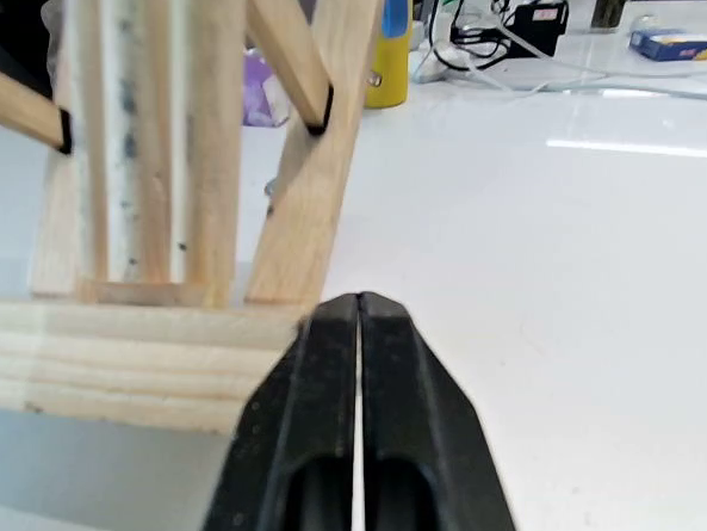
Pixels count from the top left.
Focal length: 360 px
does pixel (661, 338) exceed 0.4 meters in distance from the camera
No
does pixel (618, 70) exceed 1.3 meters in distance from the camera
No
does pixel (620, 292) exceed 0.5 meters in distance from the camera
No
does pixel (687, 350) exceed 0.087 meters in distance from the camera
Yes
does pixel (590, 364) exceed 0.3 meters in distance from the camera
No
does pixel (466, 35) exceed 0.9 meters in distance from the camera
No
